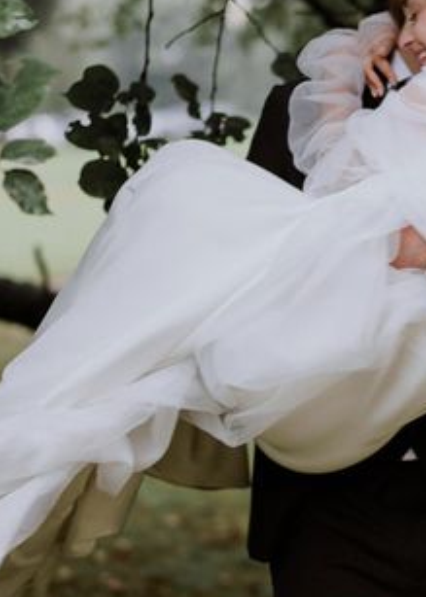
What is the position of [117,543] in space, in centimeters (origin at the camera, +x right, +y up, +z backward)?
(-43, -111, -788)

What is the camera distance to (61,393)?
101 inches

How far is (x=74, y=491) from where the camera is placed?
8.94ft

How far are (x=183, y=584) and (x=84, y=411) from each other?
189 inches

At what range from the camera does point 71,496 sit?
108 inches

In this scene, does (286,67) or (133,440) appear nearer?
(133,440)

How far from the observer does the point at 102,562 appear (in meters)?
7.42

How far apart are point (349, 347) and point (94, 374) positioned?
0.38 m

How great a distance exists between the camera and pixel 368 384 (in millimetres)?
2607

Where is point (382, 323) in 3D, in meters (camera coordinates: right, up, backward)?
(0.25, -0.04, -2.57)

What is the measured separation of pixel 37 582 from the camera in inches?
118

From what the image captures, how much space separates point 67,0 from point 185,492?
67.6ft

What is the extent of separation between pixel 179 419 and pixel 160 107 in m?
1.69

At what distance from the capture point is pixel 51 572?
120 inches

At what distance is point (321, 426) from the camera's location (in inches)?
104

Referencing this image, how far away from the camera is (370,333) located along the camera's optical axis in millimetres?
2556

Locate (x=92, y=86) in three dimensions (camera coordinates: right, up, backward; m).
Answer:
(-0.26, 0.45, -3.61)

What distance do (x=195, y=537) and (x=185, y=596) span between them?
107 centimetres

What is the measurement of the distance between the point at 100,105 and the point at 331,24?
2.03 meters
